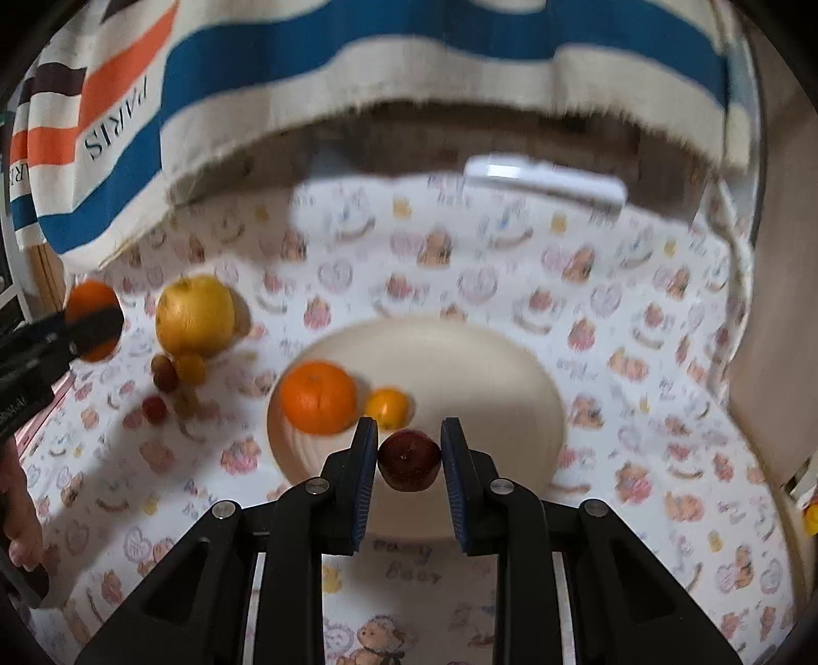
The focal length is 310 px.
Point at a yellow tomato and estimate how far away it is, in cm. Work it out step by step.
Position in the image: (387, 405)
Edges: (365, 405), (409, 412)
Size in the image = sqrt((409 - 365)**2 + (412 - 405)**2) = 45 px
Actual size ~ 2.7 cm
Distance = focal length * actual size / size in the image = 310 * 2.7 / 45 = 18.6 cm
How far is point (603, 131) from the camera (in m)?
0.323
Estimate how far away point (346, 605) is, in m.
0.110
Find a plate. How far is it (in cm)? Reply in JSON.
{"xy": [473, 375], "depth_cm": 24.3}
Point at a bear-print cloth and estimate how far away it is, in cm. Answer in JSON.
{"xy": [629, 308], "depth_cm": 25.7}
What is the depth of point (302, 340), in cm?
29.5
